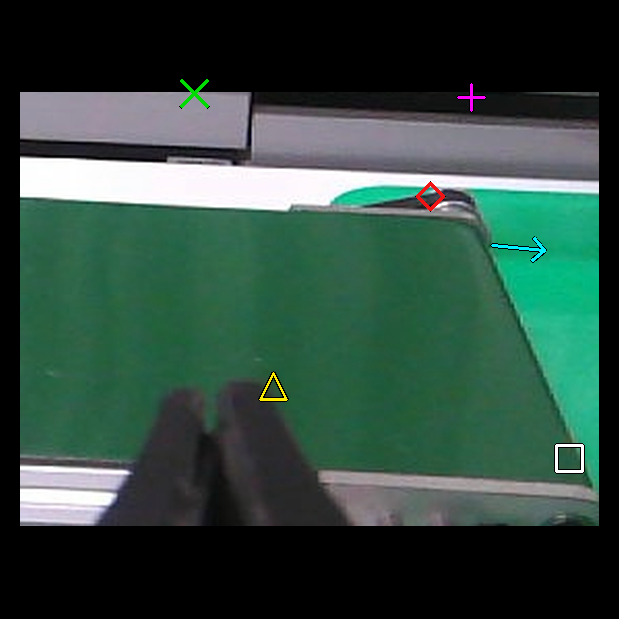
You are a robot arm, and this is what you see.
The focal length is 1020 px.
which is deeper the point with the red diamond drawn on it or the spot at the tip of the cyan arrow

The spot at the tip of the cyan arrow is more distant.

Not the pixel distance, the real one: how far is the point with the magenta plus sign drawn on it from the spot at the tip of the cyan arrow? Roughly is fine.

Approximately 12 centimeters.

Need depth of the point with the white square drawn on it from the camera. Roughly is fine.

It's 30 centimeters away.

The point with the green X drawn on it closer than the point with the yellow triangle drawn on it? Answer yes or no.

no

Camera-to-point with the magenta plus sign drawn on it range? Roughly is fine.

The point with the magenta plus sign drawn on it sits about 61 centimeters away.

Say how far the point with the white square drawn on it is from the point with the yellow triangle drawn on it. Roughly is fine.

~8 centimeters

